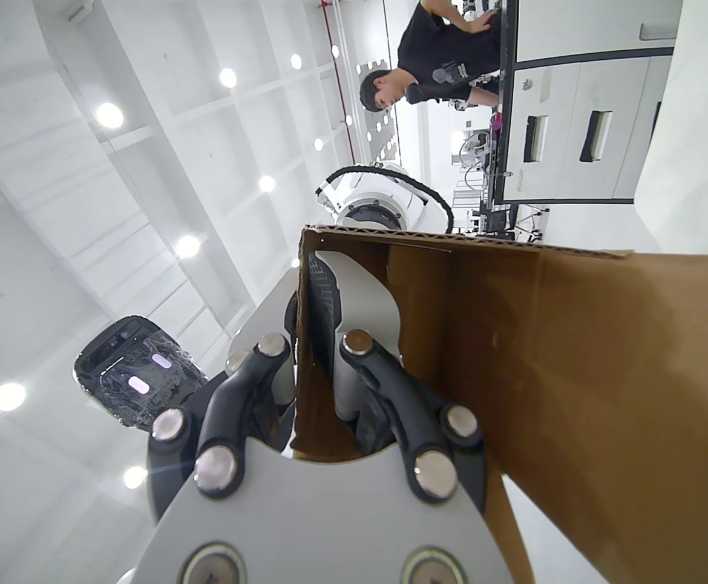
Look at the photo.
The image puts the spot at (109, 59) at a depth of 345 centimeters.
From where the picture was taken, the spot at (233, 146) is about 477 centimeters away.
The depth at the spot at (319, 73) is 600 centimeters.
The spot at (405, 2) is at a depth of 537 centimeters.
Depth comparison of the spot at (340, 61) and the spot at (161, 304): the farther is the spot at (340, 61).
